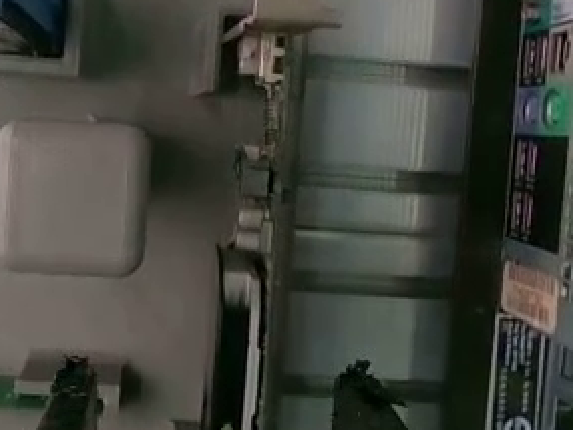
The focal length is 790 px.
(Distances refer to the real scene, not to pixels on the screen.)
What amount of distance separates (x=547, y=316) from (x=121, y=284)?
0.144 meters

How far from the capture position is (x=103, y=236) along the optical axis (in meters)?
0.146

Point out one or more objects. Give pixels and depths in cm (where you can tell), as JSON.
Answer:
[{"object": "bracket", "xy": [274, 27]}, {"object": "gpu", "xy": [244, 342], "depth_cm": 21.9}]

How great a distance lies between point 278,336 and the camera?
0.305 meters

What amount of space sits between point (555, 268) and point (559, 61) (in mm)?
66

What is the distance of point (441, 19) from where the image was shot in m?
0.302

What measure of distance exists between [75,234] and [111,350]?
0.155m

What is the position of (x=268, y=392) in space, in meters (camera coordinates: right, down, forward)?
(-0.008, 0.066, 0.304)

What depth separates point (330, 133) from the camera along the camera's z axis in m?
0.301

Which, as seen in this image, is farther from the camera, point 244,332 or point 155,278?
point 155,278

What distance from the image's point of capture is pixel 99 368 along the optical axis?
0.941 feet

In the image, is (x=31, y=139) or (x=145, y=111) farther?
(x=145, y=111)

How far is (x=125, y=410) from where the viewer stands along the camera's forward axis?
29.5 cm

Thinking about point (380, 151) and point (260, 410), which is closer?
point (260, 410)

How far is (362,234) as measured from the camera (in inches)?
12.09

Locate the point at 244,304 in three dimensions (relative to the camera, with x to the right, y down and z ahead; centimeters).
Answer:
(-1.2, 2.4, 21.9)

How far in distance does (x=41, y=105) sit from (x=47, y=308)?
7.4cm

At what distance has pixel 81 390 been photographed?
138 millimetres
